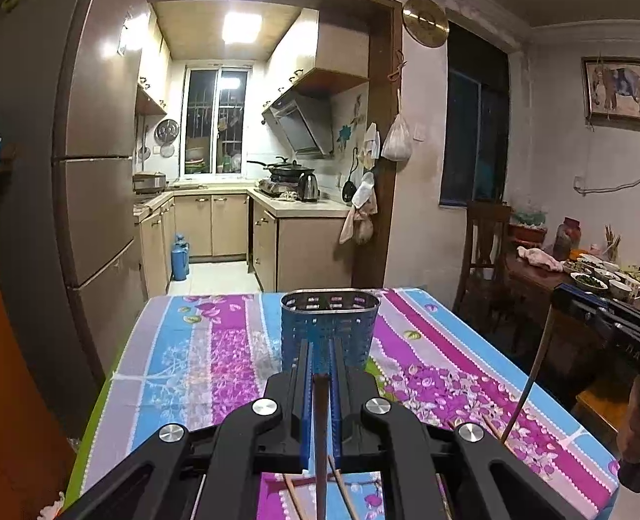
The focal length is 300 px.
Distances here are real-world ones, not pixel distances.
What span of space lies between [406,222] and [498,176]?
1117mm

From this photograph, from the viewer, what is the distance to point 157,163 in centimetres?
300.6

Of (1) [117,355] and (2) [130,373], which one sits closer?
(2) [130,373]

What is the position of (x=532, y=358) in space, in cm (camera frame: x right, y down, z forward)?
(128.7, 58.5, 144.7)

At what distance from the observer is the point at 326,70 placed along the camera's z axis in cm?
161.3

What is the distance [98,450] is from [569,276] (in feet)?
5.515

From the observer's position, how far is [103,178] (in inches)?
31.40

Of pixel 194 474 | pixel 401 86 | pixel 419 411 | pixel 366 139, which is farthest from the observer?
pixel 366 139

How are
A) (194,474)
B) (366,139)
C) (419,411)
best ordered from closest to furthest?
(194,474), (419,411), (366,139)

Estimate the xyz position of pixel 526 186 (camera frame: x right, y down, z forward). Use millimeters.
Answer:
(1695, -618, 2038)

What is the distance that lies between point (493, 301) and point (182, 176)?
3.392m

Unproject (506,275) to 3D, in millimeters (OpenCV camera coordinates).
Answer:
(828, 65, 1172)

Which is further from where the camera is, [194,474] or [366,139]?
[366,139]

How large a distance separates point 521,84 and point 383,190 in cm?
171.0

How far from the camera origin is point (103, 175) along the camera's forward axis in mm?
793

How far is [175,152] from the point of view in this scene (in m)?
3.071

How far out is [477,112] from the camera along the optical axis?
182.6cm

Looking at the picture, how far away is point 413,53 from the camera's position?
1434mm

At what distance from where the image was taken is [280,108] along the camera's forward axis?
8.384 feet

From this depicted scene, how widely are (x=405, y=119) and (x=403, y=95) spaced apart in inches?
5.73

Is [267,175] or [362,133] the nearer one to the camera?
[362,133]

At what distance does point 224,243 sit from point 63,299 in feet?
8.462

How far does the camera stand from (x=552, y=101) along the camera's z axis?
163.8 cm
